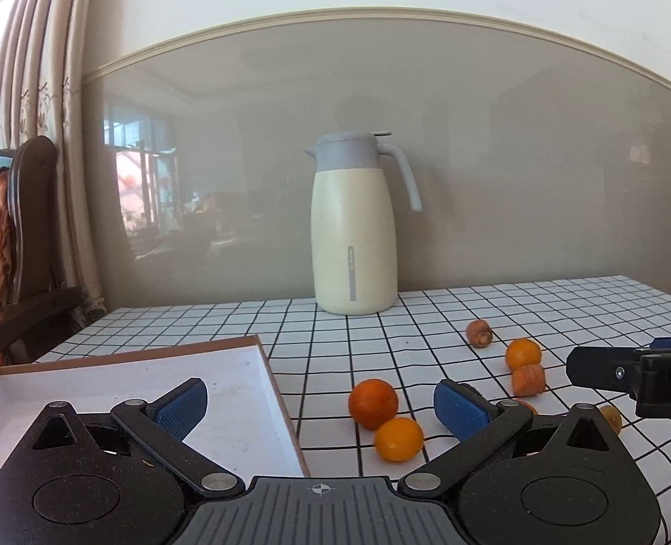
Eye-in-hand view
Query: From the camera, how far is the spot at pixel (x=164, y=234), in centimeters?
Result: Around 63.5 cm
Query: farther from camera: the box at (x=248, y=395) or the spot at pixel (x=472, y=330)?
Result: The spot at pixel (x=472, y=330)
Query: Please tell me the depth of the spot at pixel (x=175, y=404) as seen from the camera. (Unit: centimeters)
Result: Around 10.2 cm
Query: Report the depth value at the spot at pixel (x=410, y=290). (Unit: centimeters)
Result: Around 64.8 cm
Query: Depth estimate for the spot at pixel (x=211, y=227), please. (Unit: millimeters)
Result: Around 632 mm
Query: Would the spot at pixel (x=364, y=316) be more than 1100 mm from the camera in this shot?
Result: No
